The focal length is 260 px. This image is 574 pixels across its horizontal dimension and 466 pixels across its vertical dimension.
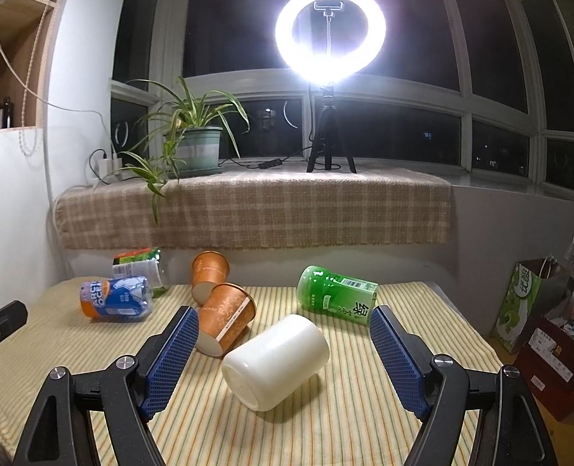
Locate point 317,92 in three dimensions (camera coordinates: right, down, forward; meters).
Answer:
(0.142, -0.648, 1.076)

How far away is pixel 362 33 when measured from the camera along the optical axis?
1.404 feet

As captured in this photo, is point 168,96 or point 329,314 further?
point 168,96

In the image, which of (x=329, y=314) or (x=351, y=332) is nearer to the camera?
(x=351, y=332)

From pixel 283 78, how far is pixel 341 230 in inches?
36.18

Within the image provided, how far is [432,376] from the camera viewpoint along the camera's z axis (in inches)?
2.65

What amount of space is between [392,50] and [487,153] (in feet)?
2.621

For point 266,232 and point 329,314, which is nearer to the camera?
point 329,314

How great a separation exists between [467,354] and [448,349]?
0.031 meters

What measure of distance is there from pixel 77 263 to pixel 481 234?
3.292ft

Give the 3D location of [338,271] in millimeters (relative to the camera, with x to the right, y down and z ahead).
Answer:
(104, 76, 513)

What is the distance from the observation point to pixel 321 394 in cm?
24.4

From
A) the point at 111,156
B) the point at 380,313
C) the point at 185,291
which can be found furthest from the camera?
the point at 111,156

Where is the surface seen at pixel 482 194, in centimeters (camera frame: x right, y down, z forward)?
(44.0, -8.9, 46.2)

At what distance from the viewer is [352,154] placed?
1.204 meters

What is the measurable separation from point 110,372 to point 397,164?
4.402ft

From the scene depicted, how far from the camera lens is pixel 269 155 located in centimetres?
122.1

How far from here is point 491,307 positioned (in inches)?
22.16

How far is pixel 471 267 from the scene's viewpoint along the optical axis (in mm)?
520

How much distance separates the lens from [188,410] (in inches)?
8.42

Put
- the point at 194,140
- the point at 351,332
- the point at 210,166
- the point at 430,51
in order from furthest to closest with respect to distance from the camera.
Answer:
the point at 430,51
the point at 210,166
the point at 194,140
the point at 351,332

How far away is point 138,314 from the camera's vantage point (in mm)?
352

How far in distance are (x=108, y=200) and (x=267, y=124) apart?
0.882 metres
